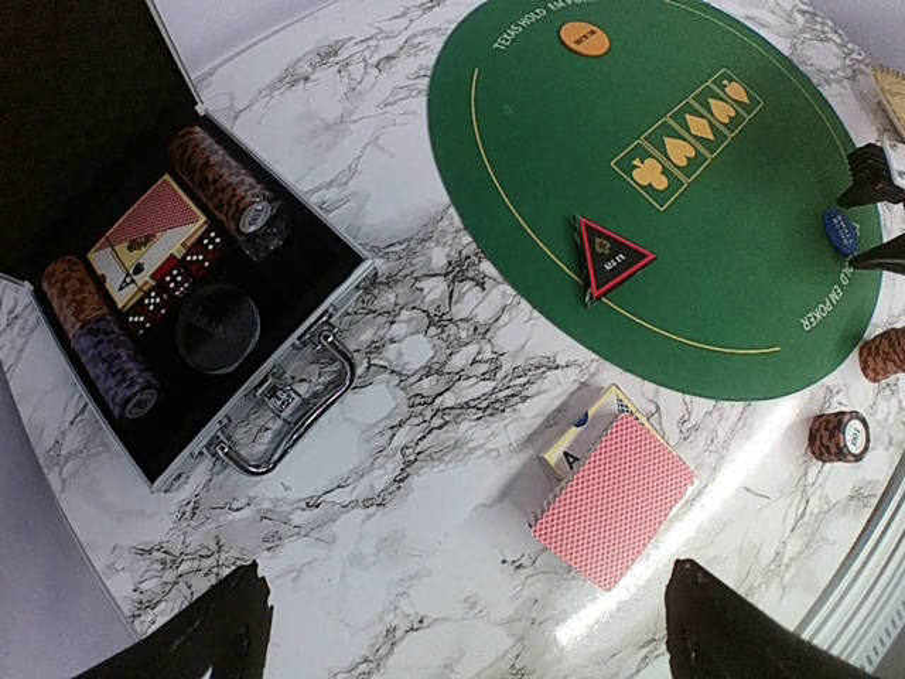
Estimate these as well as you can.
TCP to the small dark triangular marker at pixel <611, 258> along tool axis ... 25.3 centimetres
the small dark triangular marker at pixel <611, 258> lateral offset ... right 10.3 centimetres
